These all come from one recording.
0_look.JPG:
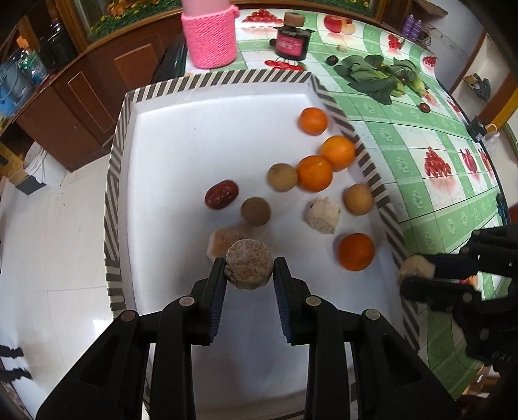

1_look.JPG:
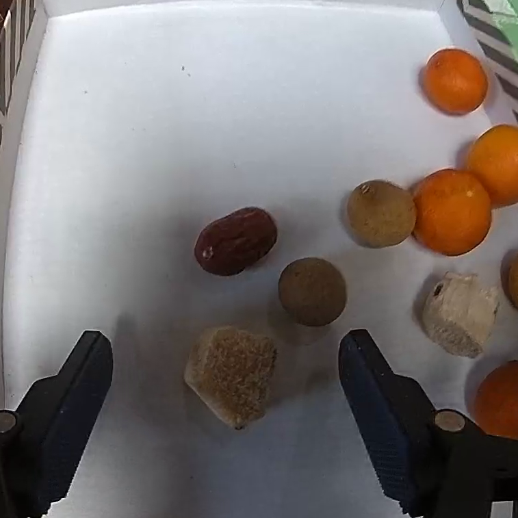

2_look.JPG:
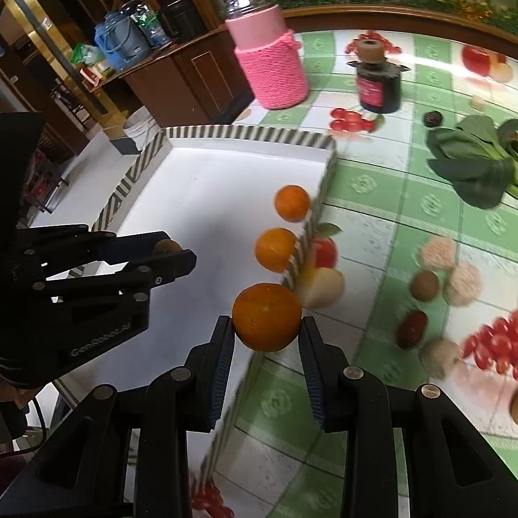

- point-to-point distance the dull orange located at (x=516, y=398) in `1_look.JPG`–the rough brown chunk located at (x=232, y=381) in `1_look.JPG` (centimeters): 9
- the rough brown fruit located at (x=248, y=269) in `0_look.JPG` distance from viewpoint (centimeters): 11
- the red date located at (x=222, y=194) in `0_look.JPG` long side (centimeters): 3
